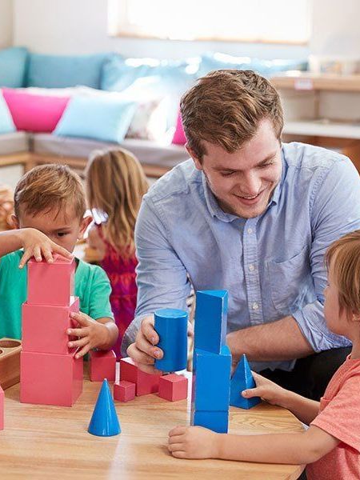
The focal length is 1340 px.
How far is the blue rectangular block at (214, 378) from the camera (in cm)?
225.0
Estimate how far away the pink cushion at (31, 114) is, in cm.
772.5
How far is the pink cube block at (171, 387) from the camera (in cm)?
245.3
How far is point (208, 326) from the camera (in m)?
2.25
